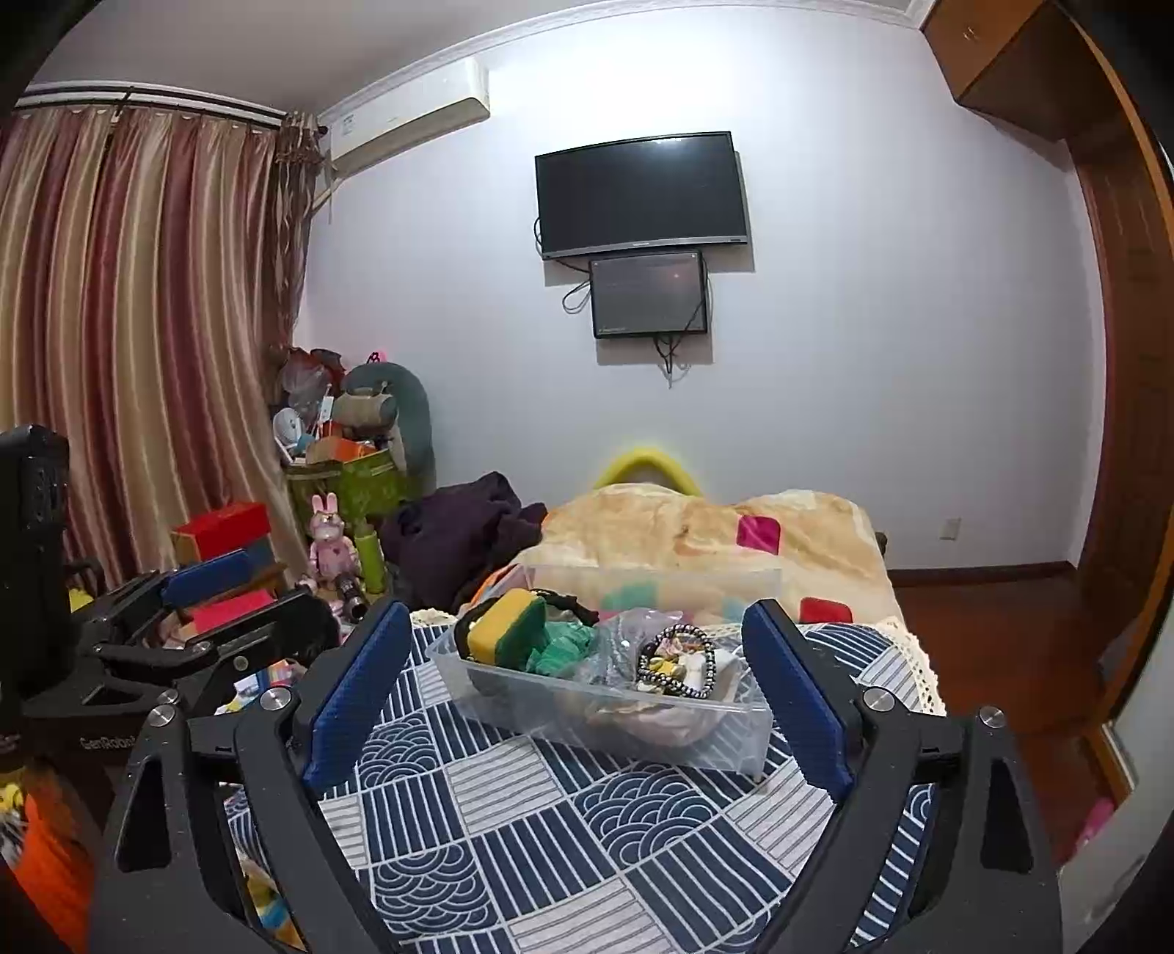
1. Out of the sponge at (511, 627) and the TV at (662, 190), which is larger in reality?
the TV
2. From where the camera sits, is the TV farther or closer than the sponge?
farther
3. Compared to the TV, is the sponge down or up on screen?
down
